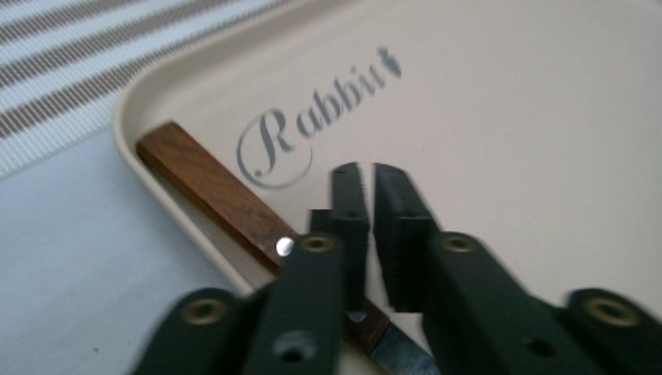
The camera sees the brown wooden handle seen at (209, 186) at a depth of 107 mm.
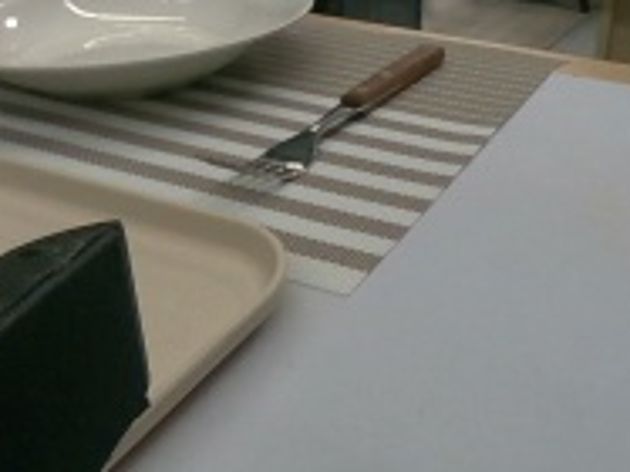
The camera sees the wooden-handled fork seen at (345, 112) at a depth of 370 mm.
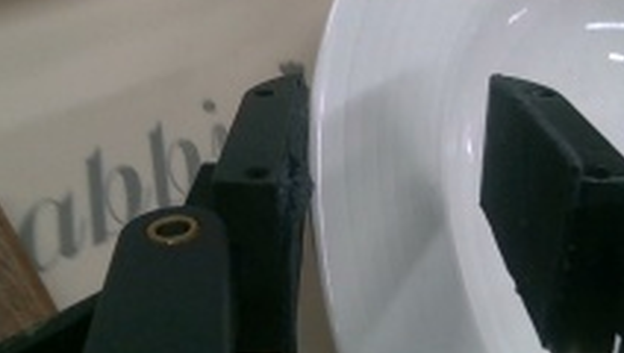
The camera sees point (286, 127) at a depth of 86 mm.
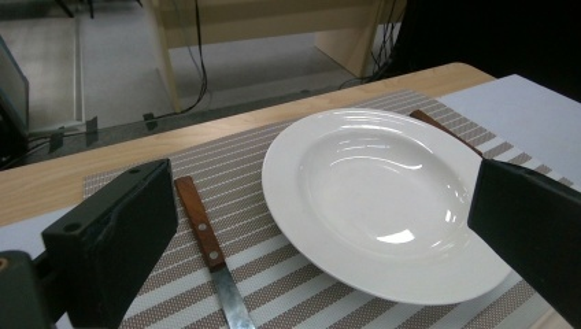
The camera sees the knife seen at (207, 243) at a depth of 226 mm.
